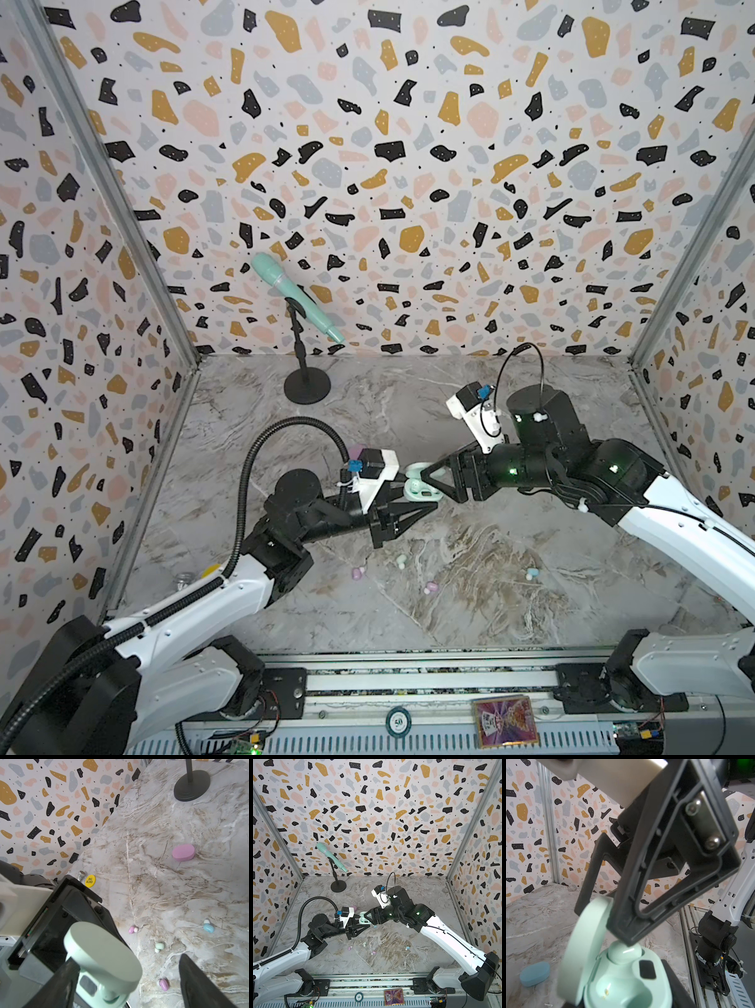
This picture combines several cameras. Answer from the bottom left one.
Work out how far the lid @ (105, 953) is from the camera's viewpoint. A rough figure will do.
Approximately 9 cm
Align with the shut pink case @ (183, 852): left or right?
Right
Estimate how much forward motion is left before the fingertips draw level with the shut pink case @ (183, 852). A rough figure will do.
Approximately 32 cm
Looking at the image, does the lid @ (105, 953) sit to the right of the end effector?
No
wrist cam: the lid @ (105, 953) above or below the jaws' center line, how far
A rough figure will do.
1 cm up
